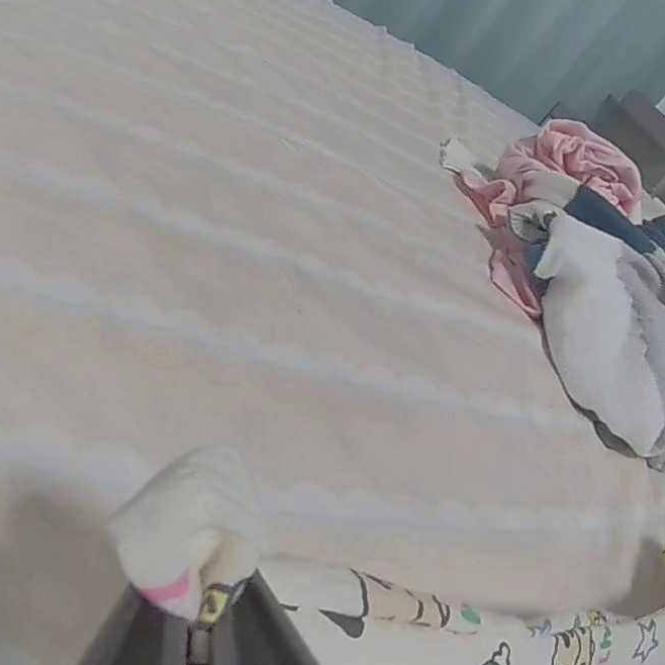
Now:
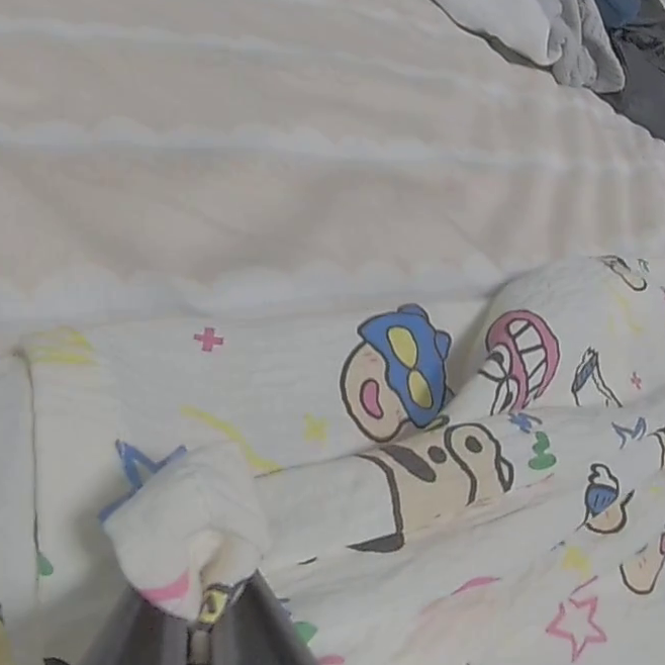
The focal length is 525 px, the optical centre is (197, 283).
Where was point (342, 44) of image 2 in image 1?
[451, 484]
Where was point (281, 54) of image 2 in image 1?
[384, 520]
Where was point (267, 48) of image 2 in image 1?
[370, 508]
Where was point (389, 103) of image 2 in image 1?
[481, 598]
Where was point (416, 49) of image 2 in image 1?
[526, 469]
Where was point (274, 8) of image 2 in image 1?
[390, 419]
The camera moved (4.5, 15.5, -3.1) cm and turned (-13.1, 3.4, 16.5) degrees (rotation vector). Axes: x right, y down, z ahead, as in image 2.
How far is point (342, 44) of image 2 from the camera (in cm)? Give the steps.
Same point in image 1: (451, 484)
Lens distortion: too large to triangulate
Estimated depth ≈ 30.3 cm
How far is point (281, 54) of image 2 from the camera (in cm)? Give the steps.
Same point in image 1: (384, 520)
Lens distortion: too large to triangulate
Estimated depth ≈ 27.2 cm
